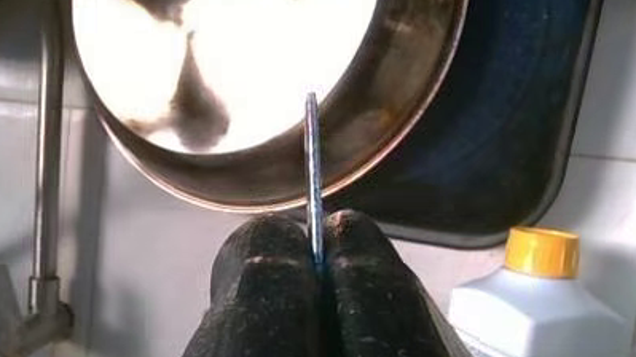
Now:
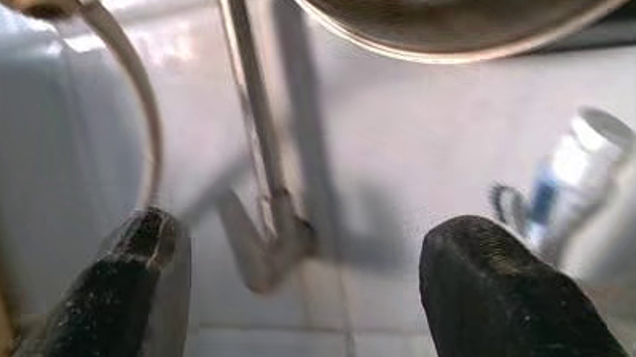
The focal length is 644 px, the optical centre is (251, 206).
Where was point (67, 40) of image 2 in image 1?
out of view
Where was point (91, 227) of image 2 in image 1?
out of view
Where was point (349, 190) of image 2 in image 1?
[111, 288]
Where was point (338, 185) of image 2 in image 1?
[103, 282]
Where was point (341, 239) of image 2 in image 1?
[95, 329]
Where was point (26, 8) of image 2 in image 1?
out of view
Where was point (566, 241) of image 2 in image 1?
out of view
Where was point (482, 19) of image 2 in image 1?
[228, 183]
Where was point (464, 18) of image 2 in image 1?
[216, 178]
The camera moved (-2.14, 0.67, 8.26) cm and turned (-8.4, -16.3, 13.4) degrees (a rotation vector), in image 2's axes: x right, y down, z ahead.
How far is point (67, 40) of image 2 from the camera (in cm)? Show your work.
Same point in image 1: out of view, so can't triangulate
Depth by eye: about 48.4 cm
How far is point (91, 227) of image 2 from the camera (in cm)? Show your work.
Same point in image 1: out of view, so can't triangulate
Depth by eye: about 52.3 cm
